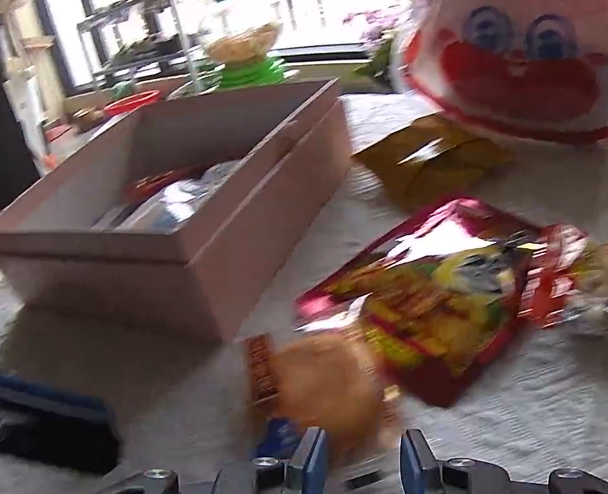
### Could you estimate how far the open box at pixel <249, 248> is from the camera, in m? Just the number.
0.251

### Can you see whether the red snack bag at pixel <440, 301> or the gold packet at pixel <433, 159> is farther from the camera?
gold packet

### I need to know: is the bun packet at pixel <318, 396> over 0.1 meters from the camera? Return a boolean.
true

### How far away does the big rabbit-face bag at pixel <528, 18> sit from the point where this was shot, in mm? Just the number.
295

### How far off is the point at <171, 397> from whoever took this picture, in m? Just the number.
0.218

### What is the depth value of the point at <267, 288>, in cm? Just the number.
26.7

